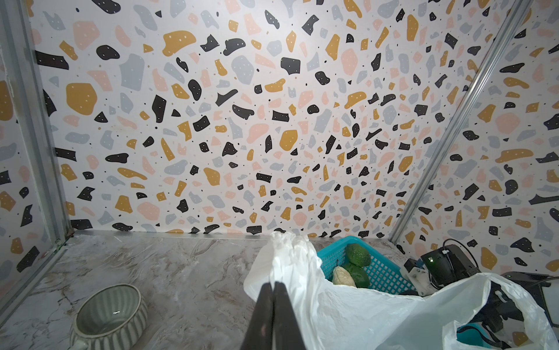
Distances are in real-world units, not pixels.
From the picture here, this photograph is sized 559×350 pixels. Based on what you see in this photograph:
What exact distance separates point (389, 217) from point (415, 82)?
0.515 metres

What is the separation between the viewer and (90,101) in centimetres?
44.0

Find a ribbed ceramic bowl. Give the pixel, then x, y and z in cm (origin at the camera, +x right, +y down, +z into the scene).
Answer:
(110, 312), at (-30.7, 22.0, 36.3)

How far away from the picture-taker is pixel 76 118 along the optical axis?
1.461 ft

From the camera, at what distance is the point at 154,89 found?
0.463m

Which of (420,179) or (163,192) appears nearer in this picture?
(163,192)

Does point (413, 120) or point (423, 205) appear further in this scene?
point (423, 205)

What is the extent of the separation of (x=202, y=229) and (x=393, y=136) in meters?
0.740

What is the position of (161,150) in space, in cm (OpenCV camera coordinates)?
(-30.5, -8.6, 52.3)

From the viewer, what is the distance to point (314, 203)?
742 millimetres

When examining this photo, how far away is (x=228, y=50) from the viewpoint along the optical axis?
18.58 inches

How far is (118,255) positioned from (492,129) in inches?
46.54

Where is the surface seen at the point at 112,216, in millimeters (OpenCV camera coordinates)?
(-468, 85, 561)

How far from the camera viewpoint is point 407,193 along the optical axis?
0.852 m

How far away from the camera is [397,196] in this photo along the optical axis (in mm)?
845

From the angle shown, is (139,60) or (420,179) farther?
(420,179)

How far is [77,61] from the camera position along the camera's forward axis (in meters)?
0.406

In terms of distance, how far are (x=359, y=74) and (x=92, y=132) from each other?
716 millimetres
